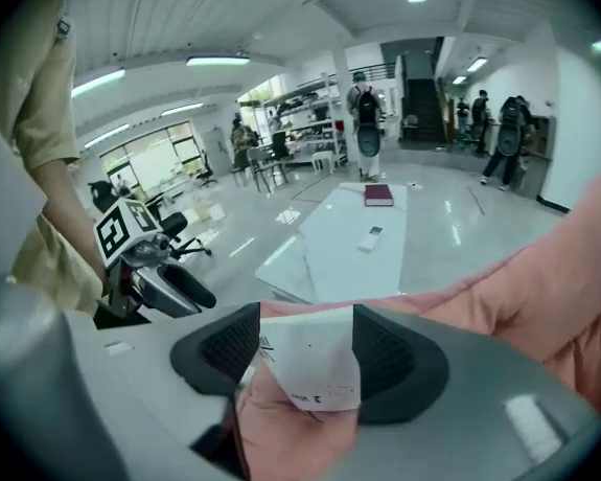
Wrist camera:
Which would the camera see as farther away: the spot at pixel <354, 115> or the spot at pixel <374, 353>?
Answer: the spot at pixel <354, 115>
Which would the camera see as farther away: the spot at pixel <215, 291> or the spot at pixel <244, 360>?
Answer: the spot at pixel <215, 291>
What's the depth to the spot at pixel <223, 331>, in inches?
Answer: ~2.2 inches
Check whether the distance from the camera to the spot at pixel <385, 318> exceeds 4 inches.
Answer: no
Find the distance between the spot at pixel <385, 356> and the camera. Use inches.
Answer: ~2.2 inches
